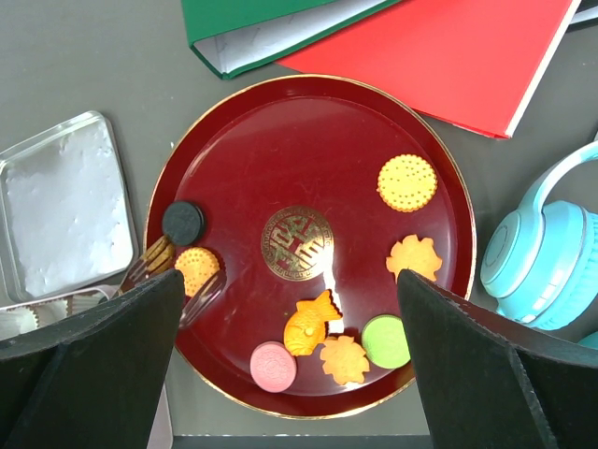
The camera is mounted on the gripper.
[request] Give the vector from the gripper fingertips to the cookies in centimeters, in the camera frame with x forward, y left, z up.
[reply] (16.1, -4.2, -9.2)
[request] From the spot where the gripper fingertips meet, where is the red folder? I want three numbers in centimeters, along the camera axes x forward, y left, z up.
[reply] (14.7, -12.6, 15.9)
